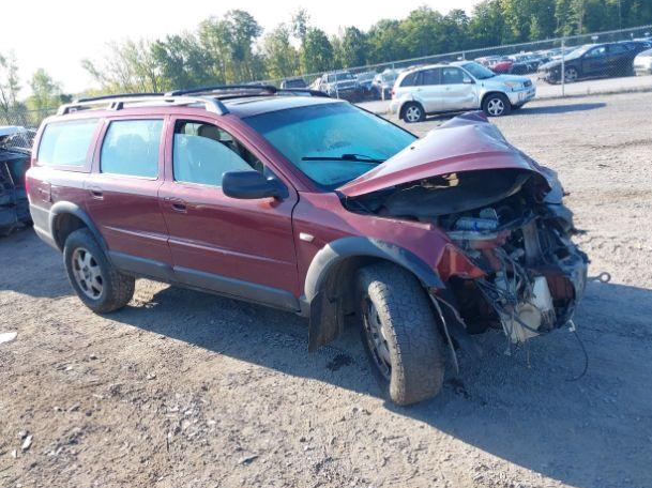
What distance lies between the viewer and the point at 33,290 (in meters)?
6.67

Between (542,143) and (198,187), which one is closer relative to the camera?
(198,187)

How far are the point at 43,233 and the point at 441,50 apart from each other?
211 ft

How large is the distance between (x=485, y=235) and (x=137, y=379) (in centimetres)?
272

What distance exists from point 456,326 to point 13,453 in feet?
9.20

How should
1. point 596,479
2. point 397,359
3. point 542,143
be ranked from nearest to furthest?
point 596,479 → point 397,359 → point 542,143

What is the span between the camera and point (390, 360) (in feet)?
11.5

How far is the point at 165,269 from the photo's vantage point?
4724mm

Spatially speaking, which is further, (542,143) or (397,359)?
(542,143)

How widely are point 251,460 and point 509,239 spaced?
1.97m

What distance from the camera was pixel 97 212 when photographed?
16.7ft

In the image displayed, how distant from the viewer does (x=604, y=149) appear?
983 cm

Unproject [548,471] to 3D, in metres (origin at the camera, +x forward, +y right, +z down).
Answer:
(2.92, 1.11, 1.14)

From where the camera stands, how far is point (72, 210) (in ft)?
17.4

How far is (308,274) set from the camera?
12.2 feet

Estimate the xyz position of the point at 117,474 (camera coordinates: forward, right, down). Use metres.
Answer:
(3.28, -1.17, 1.29)

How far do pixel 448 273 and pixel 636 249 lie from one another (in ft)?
10.2

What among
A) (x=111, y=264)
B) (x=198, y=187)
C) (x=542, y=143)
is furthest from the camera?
(x=542, y=143)

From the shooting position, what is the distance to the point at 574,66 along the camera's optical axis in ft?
77.3

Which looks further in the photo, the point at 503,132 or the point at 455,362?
the point at 503,132

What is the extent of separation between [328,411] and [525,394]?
120cm

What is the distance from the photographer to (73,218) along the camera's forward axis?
18.3 ft

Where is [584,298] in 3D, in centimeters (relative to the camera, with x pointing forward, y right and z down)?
(461, 203, 43)
